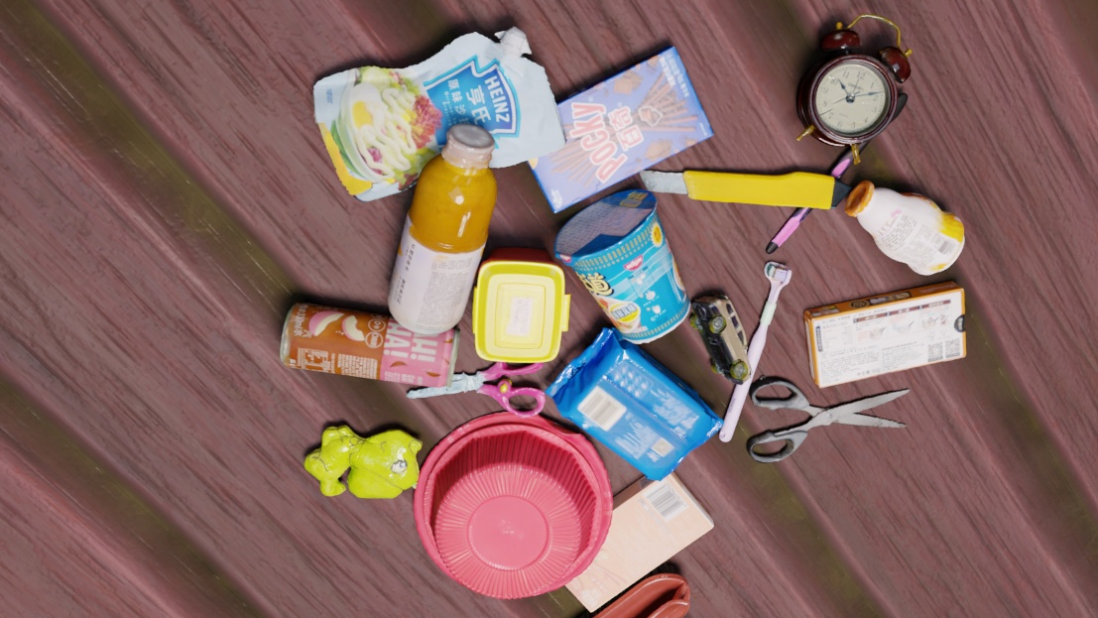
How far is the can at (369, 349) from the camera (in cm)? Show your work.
Edge pixels: (281, 333), (456, 358)
Real size ≈ 15.6 cm
Size in pixels = √((456 - 281)² + (358 - 333)²) = 177 px
Focal length ≈ 910 px
Distance from the camera = focal length × real size / size in pixels = 910 × 15.6 / 177 = 80.2 cm
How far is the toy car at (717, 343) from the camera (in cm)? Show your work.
Edge pixels: (702, 294), (743, 381)
Real size ≈ 9.1 cm
Size in pixels = √((743 - 702)² + (381 - 294)²) = 96 px
Distance from the camera = focal length × real size / size in pixels = 910 × 9.1 / 96 = 86.3 cm
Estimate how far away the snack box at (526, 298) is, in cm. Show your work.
Edge pixels: (521, 248), (521, 363)
Real size ≈ 10.1 cm
Size in pixels = 363 - 248 = 115 px
Distance from the camera = focal length × real size / size in pixels = 910 × 10.1 / 115 = 79.9 cm
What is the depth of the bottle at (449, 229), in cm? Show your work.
Edge pixels: (474, 125), (417, 333)
Real size ≈ 17.9 cm
Size in pixels = √((474 - 417)² + (333 - 125)²) = 216 px
Distance from the camera = focal length × real size / size in pixels = 910 × 17.9 / 216 = 75.4 cm
